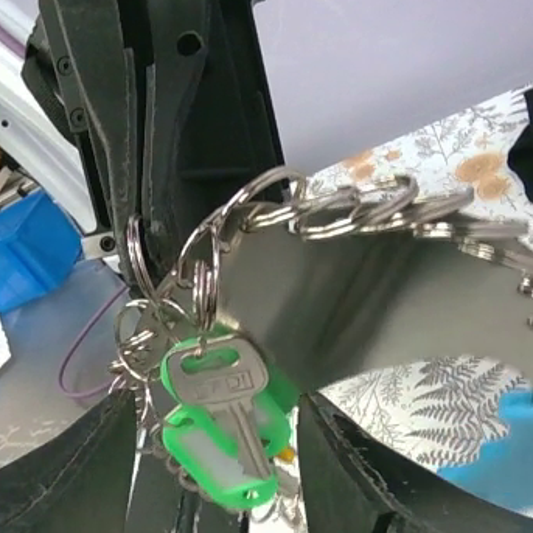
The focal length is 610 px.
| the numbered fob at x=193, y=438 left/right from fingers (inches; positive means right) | -0.2 |
